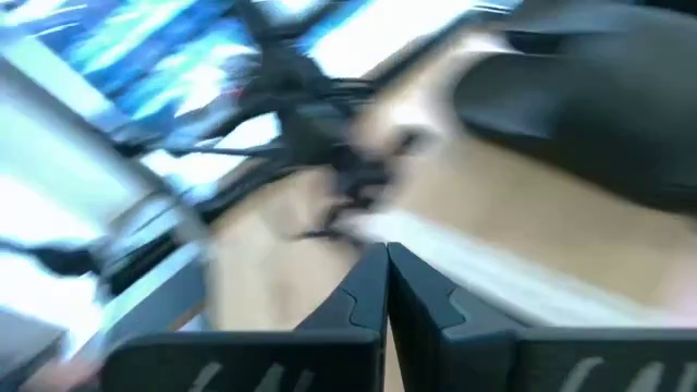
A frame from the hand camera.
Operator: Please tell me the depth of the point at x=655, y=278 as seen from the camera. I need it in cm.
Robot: 17.8
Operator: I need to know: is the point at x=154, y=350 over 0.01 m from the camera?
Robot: Yes
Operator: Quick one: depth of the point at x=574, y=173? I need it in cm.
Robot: 23.0
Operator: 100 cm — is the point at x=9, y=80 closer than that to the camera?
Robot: Yes
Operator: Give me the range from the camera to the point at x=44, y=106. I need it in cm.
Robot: 58.1
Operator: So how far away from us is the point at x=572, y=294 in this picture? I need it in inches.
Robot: 7.6
